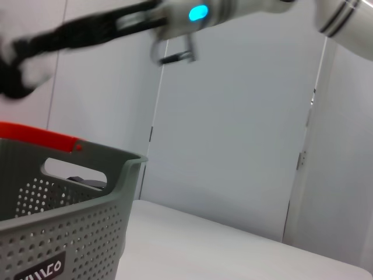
Guess how far the spot at [311, 59] is from the lens. (in inches) Answer in JSON.
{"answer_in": 34.2}
Which object has the greater depth, the spot at [15, 175] or the spot at [217, 185]? Answer in JSON.
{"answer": "spot at [217, 185]"}
Please tell me whether the spot at [285, 125] or the spot at [92, 98] is farther from the camera. Answer in JSON.
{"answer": "spot at [285, 125]"}
Work out how far the spot at [71, 182] is from the camera's viewpoint. (in inches) Answer in JSON.
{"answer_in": 20.0}
Depth of the spot at [41, 18] from the viewer, in inches? Answer in JSON.
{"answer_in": 22.1}
Can you estimate how far the spot at [311, 59] is from the spot at [71, 182], in inches? Answer in JSON.
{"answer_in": 25.4}
